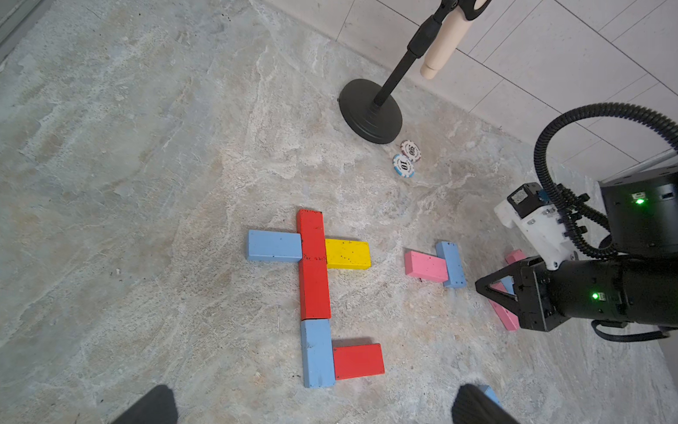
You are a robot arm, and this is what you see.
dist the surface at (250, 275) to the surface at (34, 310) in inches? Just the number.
6.8

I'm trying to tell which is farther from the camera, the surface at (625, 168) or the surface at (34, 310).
surface at (625, 168)

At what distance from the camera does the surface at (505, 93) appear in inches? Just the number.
25.8

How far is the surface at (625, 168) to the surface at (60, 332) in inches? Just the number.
44.4

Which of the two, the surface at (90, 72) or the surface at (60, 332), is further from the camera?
surface at (90, 72)

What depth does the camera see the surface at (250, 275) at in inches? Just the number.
11.8

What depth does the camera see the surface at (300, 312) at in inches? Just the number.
12.1

